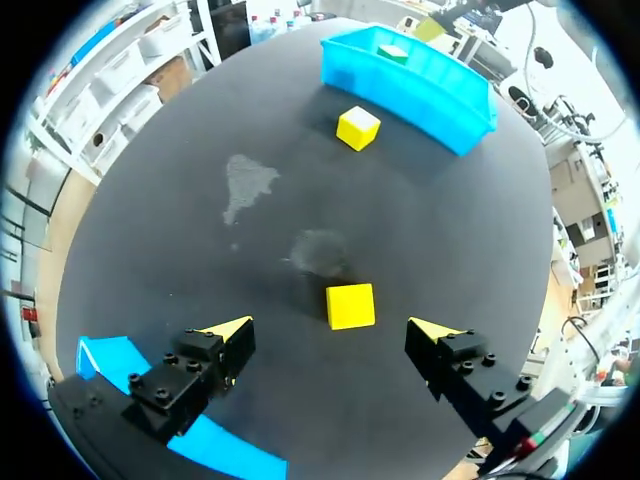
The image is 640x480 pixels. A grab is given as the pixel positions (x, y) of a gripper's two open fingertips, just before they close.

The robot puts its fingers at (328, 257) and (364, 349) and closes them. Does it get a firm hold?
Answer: Yes

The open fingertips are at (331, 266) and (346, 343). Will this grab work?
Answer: Yes

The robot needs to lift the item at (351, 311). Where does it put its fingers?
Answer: [[313, 306], [378, 302]]

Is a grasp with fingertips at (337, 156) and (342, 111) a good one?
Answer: No

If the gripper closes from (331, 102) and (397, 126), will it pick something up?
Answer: No

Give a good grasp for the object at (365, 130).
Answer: [[337, 121], [376, 148]]

